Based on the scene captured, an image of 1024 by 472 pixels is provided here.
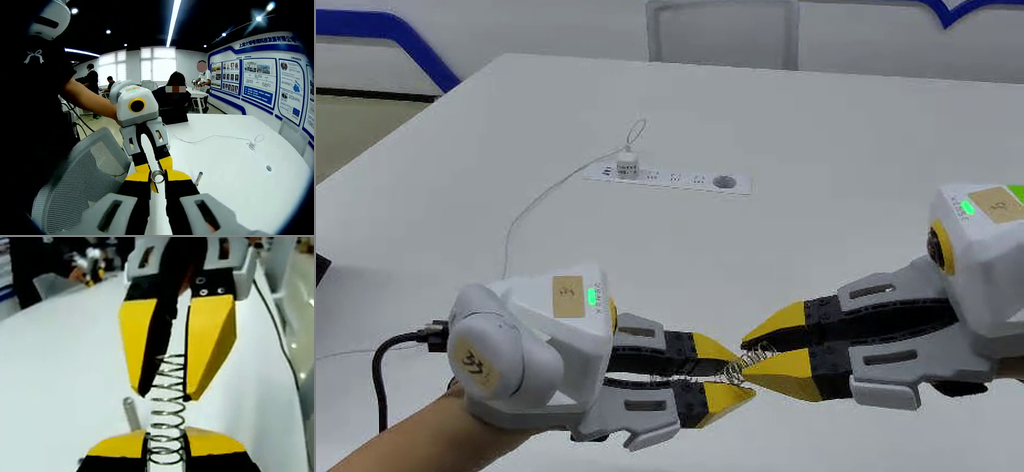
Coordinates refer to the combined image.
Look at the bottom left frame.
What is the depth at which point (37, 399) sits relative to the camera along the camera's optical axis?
0.421 meters

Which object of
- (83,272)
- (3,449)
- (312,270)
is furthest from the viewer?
(312,270)

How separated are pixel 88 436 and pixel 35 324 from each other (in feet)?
2.296

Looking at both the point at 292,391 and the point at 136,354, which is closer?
the point at 136,354

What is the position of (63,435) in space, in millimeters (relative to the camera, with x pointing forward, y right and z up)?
(330, -136, -123)

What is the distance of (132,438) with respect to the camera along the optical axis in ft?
0.327

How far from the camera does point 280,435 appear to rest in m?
0.266

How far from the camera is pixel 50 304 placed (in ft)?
3.799

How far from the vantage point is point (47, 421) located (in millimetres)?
362

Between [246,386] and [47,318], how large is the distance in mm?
837

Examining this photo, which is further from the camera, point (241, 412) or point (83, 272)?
point (83, 272)

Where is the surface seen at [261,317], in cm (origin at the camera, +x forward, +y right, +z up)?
(58.6, 26.8, 8.9)

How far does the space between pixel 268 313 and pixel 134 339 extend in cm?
57.6

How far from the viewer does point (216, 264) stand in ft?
0.406

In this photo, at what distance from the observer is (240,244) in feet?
0.420

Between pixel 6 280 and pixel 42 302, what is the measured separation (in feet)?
4.187

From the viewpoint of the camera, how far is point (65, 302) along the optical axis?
44.63 inches
